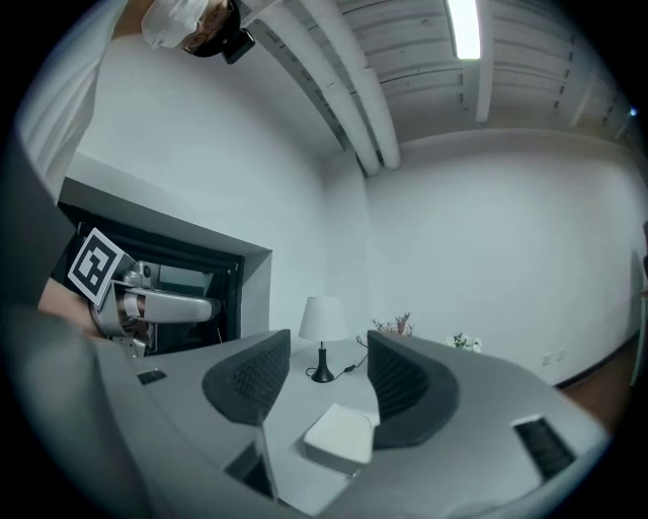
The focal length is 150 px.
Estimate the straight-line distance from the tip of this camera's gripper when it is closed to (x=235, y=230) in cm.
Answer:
66.6

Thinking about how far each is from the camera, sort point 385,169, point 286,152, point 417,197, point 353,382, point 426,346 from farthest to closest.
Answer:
1. point 385,169
2. point 417,197
3. point 286,152
4. point 353,382
5. point 426,346

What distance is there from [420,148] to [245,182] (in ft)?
5.361

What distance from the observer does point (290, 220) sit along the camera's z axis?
0.957 meters

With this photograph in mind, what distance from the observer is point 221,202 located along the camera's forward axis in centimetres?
56.5

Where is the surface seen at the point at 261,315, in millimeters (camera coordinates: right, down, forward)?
(-336, 308, 728)

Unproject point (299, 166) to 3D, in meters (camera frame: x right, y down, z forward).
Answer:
(-0.222, -0.736, 1.133)

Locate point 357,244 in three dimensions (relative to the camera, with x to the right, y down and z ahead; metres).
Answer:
(0.252, -0.094, 1.196)

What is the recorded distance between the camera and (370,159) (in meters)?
1.277

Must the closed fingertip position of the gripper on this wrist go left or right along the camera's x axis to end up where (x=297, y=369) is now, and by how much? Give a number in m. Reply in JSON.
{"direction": "left", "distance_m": 0.132}

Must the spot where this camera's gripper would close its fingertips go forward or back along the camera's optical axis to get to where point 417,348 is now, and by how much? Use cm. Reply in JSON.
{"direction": "back", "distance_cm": 3.6}

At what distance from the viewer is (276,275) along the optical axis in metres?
0.795

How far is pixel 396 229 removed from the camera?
124.1cm

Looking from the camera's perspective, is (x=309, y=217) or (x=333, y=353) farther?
(x=309, y=217)

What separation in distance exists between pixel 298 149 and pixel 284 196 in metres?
0.587

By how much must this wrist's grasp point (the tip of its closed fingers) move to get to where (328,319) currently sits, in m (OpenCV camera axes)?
(0.015, 0.186, 0.443)

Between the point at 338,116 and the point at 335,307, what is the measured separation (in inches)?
50.78

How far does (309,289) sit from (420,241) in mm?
952

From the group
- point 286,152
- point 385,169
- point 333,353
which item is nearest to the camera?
point 333,353

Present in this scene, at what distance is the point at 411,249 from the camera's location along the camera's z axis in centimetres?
114.6

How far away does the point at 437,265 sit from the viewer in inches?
40.20

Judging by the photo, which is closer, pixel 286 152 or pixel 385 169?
pixel 286 152

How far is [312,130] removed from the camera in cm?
118.8

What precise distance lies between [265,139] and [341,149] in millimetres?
884

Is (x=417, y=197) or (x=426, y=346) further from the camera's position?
(x=417, y=197)

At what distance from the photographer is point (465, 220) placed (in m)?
0.945

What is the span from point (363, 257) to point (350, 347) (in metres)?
0.650
